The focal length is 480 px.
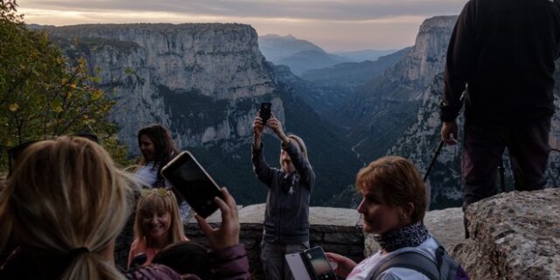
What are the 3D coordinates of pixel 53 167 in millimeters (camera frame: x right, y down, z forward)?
(-727, 89, 1530)

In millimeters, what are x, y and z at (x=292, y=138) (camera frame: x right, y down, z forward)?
(141, -15, 5305)

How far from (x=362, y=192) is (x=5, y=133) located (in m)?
6.98

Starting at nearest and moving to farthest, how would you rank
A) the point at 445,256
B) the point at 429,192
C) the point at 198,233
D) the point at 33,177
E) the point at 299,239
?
the point at 33,177, the point at 445,256, the point at 429,192, the point at 299,239, the point at 198,233

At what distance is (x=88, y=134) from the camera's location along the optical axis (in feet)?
7.14

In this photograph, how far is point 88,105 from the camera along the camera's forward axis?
8.47 m

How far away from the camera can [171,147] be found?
5305 mm

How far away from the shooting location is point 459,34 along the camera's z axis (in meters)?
3.94

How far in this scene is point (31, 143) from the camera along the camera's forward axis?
1.79 m

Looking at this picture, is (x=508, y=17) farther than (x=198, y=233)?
No

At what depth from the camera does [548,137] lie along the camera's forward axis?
3904 mm

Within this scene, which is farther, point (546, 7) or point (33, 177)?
point (546, 7)

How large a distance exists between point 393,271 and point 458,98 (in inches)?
92.3

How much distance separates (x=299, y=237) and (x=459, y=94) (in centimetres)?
228

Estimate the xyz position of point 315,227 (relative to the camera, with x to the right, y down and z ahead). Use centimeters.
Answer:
(47, 114, 626)

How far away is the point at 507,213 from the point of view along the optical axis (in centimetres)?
298

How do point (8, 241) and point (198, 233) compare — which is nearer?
point (8, 241)

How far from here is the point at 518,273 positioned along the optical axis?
2422mm

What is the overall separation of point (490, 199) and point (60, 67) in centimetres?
996

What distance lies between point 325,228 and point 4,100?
5493mm

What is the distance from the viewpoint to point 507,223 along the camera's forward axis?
286 centimetres

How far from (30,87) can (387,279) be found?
24.7 feet

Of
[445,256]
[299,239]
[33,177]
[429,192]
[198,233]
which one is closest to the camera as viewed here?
[33,177]
